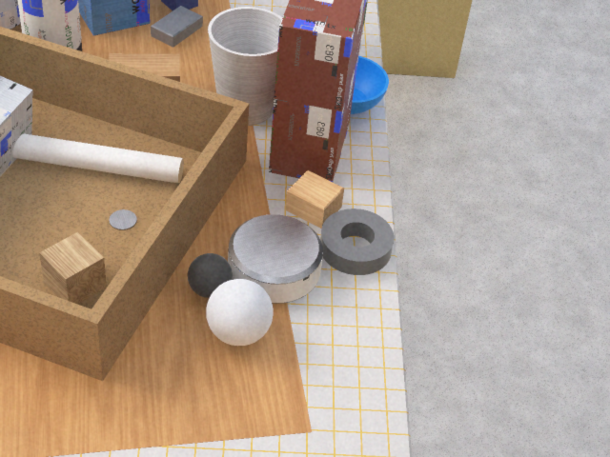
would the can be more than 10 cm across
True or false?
false
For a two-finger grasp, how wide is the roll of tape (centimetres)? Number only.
6.7
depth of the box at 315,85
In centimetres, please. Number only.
98.8
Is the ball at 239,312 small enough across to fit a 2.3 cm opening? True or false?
false
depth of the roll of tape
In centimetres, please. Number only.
98.2
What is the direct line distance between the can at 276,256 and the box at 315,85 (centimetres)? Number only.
16.5
